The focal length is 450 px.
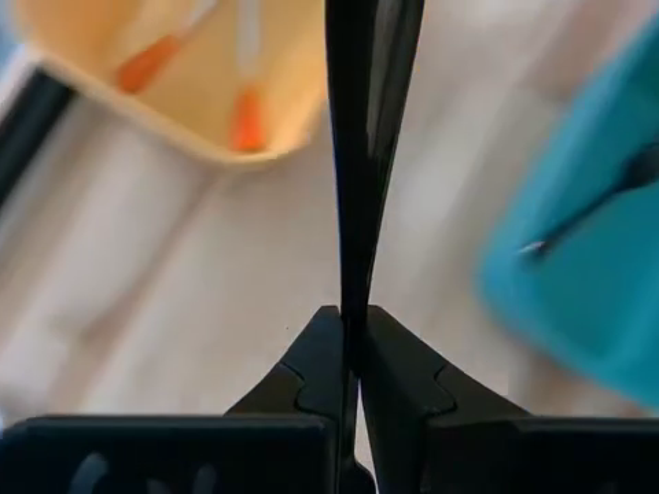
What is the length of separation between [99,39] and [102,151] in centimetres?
6.2

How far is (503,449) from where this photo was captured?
4.2cm

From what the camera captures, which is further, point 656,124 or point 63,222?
point 656,124

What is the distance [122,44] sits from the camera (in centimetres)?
25.6

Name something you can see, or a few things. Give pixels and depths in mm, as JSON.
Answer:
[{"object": "shaft", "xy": [350, 268], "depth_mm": 84}]

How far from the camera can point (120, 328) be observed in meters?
0.248

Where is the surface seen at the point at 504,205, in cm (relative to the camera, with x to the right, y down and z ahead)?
(11.1, -2.7, 28.6)

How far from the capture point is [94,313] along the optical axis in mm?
247

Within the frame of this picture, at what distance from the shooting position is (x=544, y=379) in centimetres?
27.8

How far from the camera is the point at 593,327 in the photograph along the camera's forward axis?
283 mm

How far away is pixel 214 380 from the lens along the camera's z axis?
0.252 metres

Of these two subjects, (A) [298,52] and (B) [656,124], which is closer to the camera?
(A) [298,52]

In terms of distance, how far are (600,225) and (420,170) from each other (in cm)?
12.3

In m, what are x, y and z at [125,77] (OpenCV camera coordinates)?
(-0.119, -0.099, 0.254)

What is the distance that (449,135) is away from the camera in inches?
11.25

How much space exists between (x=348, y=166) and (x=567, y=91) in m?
0.286

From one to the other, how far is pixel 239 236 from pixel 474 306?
15.0cm

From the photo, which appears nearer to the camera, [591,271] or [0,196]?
[0,196]
